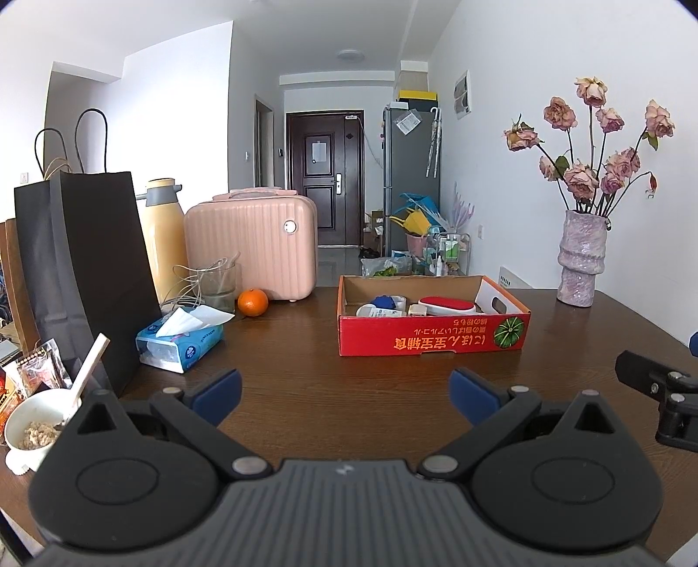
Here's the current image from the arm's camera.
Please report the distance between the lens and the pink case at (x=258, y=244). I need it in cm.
About 69.9 cm.

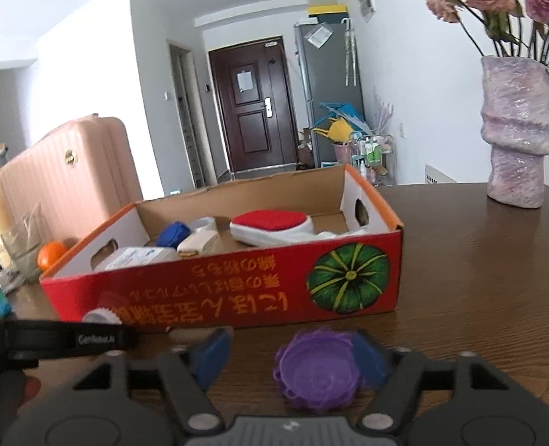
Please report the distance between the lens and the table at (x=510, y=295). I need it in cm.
About 19.6 cm.

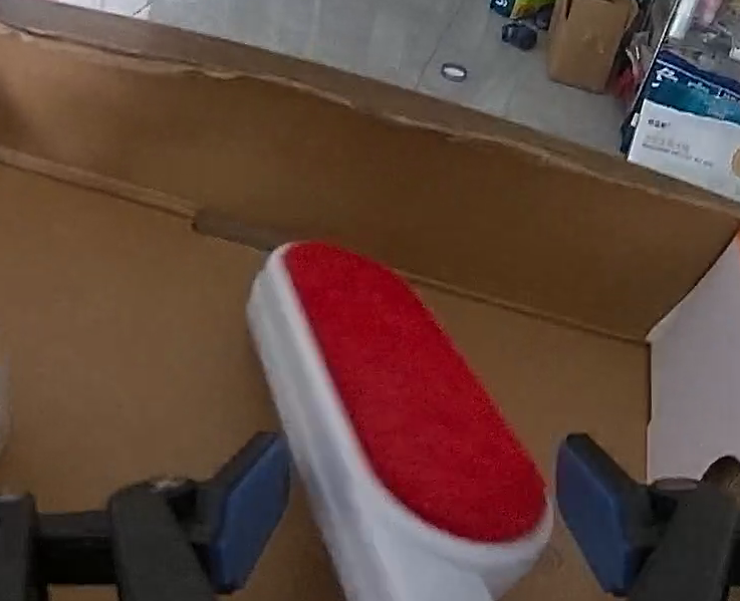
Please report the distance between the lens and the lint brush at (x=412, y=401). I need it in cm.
About 17.0 cm.

